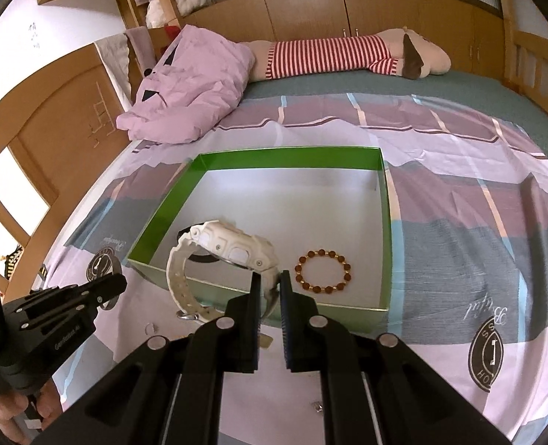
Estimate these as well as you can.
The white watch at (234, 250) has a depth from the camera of 11.2 cm.
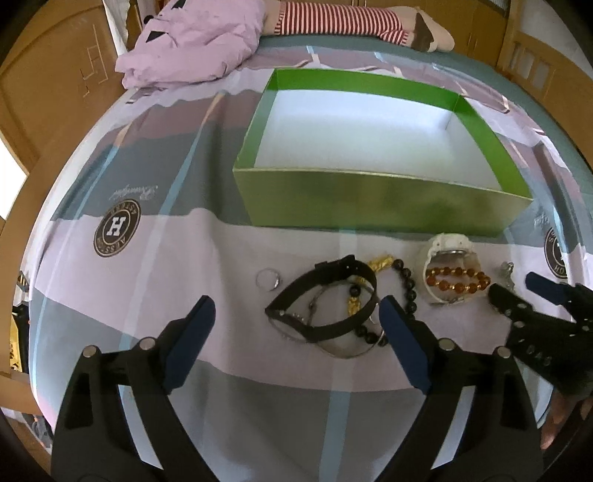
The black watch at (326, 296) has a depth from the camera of 17.5 cm.
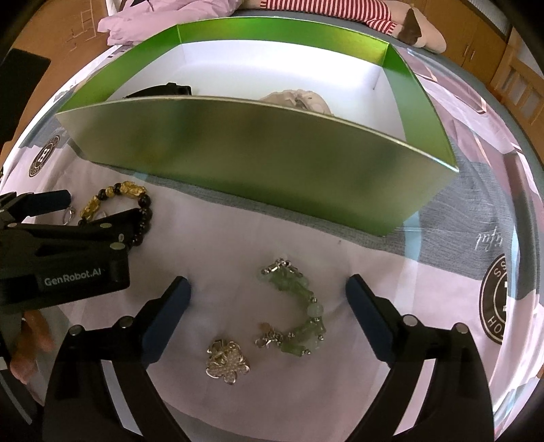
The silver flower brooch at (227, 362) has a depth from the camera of 9.1 cm.
